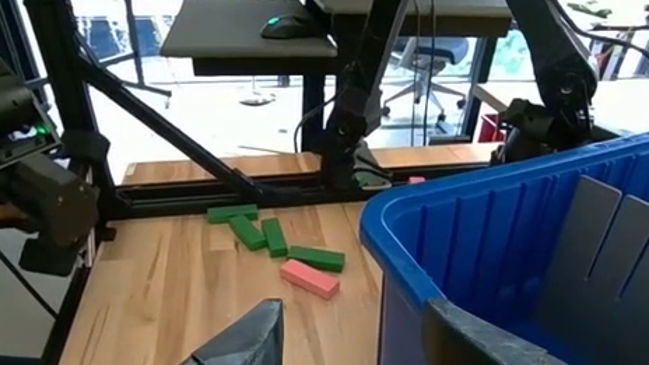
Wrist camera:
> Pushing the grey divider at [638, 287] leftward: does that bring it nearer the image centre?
yes
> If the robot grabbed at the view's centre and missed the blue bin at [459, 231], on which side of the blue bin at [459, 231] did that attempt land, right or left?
left
